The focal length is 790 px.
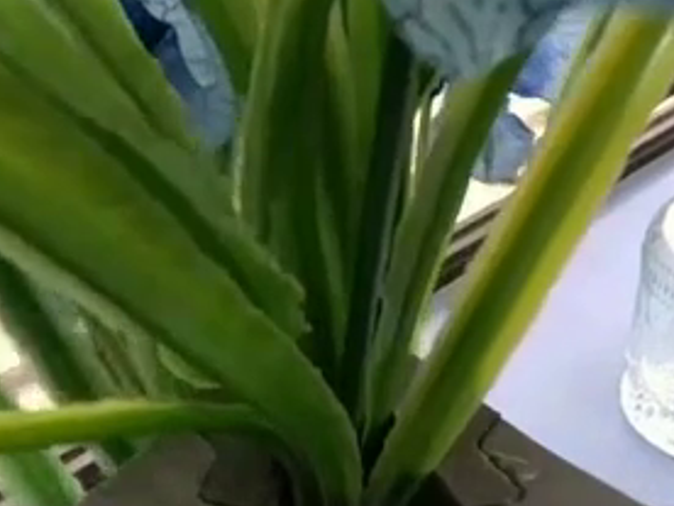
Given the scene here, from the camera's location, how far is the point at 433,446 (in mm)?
71

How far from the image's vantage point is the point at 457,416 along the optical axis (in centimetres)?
7.4

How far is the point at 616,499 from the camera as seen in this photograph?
6.5cm

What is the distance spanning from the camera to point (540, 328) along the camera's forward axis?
16.31 inches

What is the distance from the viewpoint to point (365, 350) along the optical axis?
3.44 inches

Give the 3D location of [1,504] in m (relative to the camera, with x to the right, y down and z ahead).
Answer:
(-0.143, 0.107, 0.327)

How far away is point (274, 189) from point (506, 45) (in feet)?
0.086

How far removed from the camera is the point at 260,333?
0.072 m

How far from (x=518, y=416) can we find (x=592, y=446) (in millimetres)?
32

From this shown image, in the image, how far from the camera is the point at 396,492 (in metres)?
0.072

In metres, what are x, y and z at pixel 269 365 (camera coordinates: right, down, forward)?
(-0.006, 0.010, 0.073)

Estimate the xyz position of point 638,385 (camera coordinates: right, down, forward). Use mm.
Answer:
(124, 54, 350)

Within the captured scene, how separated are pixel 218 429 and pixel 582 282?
0.393 meters

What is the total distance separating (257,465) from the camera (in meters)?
0.066

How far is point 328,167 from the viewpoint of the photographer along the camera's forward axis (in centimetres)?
8.1

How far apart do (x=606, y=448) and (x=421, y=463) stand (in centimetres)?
30.9
